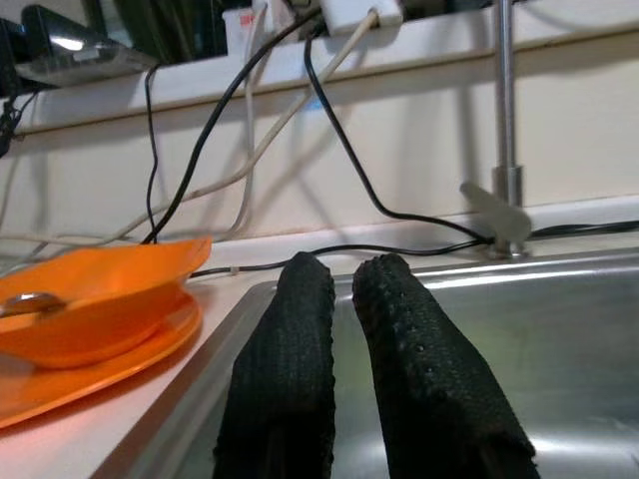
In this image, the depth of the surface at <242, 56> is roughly 16.0 inches.
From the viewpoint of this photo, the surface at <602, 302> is 13.3 inches away.
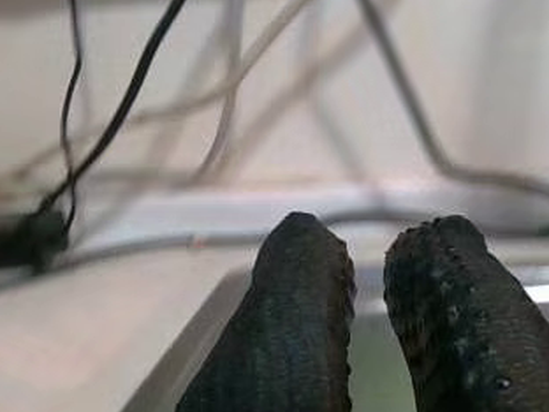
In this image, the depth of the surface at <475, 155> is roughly 18.5 inches.
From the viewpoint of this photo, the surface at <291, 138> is 19.7 inches away.
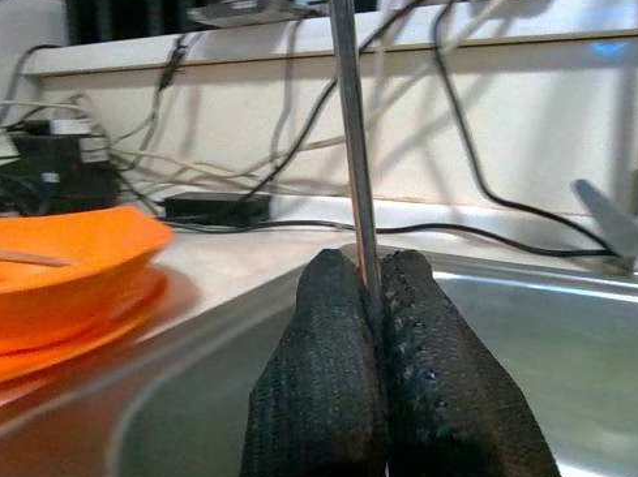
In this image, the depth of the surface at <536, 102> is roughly 19.2 inches.
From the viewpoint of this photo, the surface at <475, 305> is 17.6 inches away.
